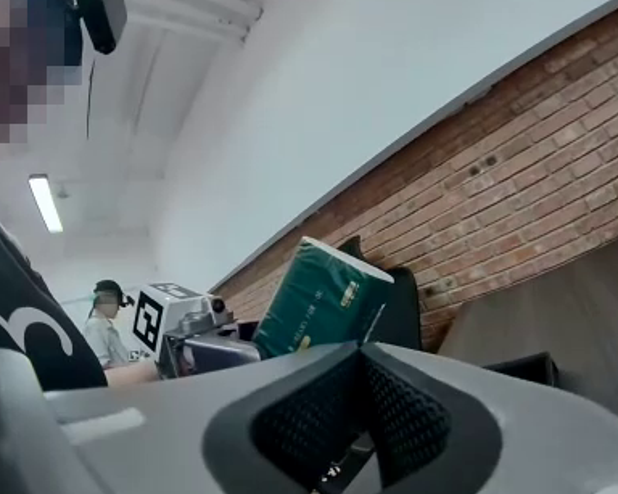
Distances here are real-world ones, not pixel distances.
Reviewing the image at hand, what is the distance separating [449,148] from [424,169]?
0.126 m

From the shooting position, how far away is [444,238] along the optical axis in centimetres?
81.5

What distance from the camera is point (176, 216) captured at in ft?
8.385

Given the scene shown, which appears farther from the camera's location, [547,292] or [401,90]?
[401,90]

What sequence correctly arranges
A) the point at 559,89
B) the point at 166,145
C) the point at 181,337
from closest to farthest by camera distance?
1. the point at 181,337
2. the point at 559,89
3. the point at 166,145

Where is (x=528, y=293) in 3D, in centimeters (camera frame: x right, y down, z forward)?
(63.8, 15.4, 53.5)

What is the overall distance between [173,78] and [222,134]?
824 mm

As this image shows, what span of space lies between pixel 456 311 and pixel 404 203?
48.3 cm

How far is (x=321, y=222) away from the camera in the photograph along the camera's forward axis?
1261mm

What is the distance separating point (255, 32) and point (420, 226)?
154.3cm

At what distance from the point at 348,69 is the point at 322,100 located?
173 mm

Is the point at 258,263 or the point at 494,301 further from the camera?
the point at 258,263

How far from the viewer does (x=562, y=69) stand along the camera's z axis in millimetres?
389

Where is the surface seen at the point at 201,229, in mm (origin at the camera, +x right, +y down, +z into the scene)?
(-921, -142, 2071)

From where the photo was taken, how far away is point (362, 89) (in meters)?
0.810

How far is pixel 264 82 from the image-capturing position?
47.68 inches

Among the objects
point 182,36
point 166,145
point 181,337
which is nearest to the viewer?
point 181,337

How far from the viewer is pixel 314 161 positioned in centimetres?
104.8

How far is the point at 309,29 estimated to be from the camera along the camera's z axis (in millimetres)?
935

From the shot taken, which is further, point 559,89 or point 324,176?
point 324,176

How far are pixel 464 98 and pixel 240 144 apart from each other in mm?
1267

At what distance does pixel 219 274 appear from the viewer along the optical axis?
77.52 inches

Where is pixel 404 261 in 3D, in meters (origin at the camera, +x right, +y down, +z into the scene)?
(0.395, 0.064, 0.956)
